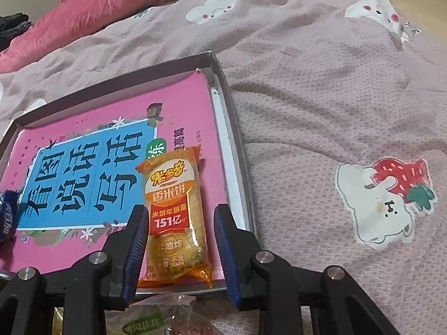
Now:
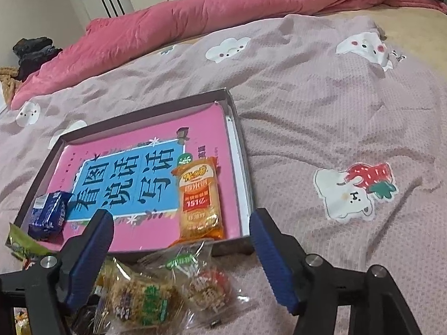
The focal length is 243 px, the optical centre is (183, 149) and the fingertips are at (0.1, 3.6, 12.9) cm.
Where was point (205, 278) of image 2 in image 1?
out of view
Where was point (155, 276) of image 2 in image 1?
out of view
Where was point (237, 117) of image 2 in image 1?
[226, 89]
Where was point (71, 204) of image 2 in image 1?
[21, 206]
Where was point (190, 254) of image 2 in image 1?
[161, 316]
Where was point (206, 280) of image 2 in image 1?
out of view
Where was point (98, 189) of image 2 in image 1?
[50, 187]
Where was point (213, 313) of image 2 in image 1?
out of view
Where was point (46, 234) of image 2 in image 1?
out of view
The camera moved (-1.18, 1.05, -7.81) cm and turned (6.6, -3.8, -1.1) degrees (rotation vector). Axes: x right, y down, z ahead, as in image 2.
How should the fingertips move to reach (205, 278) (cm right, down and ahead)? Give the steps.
Match in image 1: out of view, so can't triangulate
Depth by eye ~ 14.7 cm
Right of the camera ~ 1.5 cm
Down from the camera ~ 8.7 cm
Offset = (right, down, depth) - fingertips = (1.5, 8.7, 14.7) - (0.1, 3.6, 12.9) = (1.4, 5.1, 1.8) cm
If I closed now, would that point be between the fingertips? no
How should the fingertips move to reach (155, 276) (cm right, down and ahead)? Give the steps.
Match in image 1: out of view, so can't triangulate
Depth by eye ~ 16.5 cm
Right of the camera ~ -2.1 cm
Down from the camera ~ 9.7 cm
Offset = (right, down, depth) - fingertips = (-2.1, 9.7, 16.5) - (0.1, 3.6, 12.9) = (-2.2, 6.1, 3.6) cm
If I closed now, would that point be between the fingertips? no
